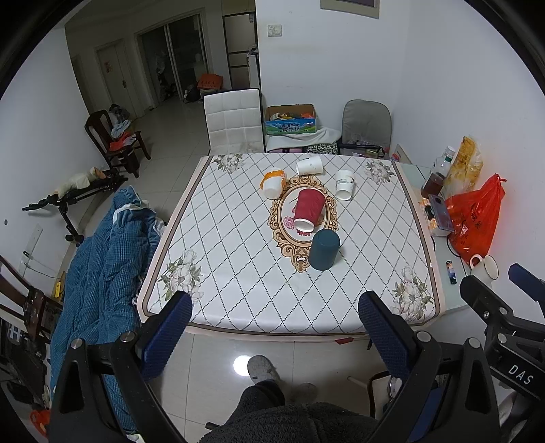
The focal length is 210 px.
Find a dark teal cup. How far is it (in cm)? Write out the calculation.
Pixel: (324, 249)
Edge pixels: (311, 244), (337, 255)
Span in pixels = √((337 − 311)² + (255 − 244)²) = 28 px
True span ≈ 6.9 cm
Depth = focal length × true span ÷ span in pixels = 210 × 6.9 ÷ 28 = 51.8 cm
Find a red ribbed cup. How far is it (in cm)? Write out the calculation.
Pixel: (308, 210)
Edge pixels: (303, 234), (314, 188)
Span in pixels = √((314 − 303)² + (234 − 188)²) = 47 px
True span ≈ 14.3 cm
Depth = focal length × true span ÷ span in pixels = 210 × 14.3 ÷ 47 = 63.9 cm
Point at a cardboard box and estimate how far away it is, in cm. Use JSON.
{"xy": [290, 119], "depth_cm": 123.4}
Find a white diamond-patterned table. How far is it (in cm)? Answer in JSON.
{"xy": [238, 259], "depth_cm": 57.9}
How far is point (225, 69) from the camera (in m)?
3.111
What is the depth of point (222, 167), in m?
0.834
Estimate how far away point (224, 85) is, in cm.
338.4
